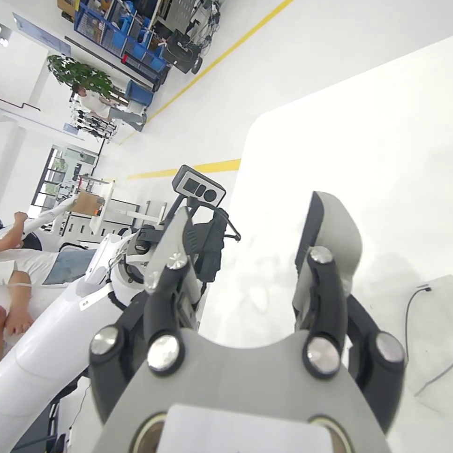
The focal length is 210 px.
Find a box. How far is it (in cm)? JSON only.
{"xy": [88, 203], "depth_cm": 230.4}
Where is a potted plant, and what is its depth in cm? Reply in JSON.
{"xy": [68, 71], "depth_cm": 424.1}
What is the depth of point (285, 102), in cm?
154.4
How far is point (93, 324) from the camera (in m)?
0.277
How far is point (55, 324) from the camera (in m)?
0.274
